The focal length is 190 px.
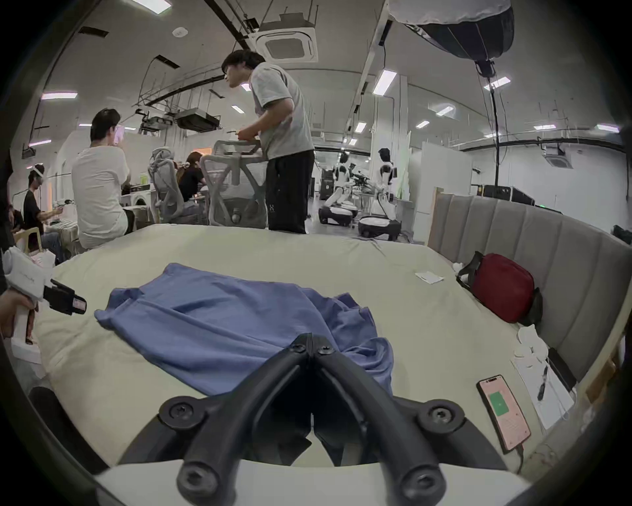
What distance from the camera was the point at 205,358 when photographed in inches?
8.97

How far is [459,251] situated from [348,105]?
746.6 centimetres

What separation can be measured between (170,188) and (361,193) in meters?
3.313

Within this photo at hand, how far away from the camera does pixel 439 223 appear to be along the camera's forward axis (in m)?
0.912

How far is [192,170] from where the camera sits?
156.4 centimetres

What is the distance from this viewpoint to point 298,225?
1.089 metres

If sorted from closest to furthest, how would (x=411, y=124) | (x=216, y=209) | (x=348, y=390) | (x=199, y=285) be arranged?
(x=348, y=390) → (x=199, y=285) → (x=216, y=209) → (x=411, y=124)

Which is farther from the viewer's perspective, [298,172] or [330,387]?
[298,172]

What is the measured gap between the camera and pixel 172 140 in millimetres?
5008

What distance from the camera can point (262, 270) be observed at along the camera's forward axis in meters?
0.569

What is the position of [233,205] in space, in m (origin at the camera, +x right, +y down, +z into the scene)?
(-0.576, -0.335, 1.211)

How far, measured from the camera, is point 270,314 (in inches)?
13.91

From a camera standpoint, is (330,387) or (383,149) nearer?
(330,387)

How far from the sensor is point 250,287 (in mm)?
432

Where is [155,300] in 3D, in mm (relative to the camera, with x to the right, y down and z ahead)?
(-379, 112, 327)

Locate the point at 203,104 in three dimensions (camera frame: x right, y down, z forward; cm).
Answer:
(-423.3, -558.9, 473.5)

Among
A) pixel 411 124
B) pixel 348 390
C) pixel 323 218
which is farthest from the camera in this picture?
pixel 411 124

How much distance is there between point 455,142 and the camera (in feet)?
17.485

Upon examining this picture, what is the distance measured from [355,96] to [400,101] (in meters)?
1.549

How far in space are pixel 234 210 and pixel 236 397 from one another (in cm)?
133.6

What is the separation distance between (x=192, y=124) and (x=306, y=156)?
705.9 cm

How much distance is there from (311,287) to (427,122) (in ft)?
26.607

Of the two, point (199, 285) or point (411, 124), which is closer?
point (199, 285)
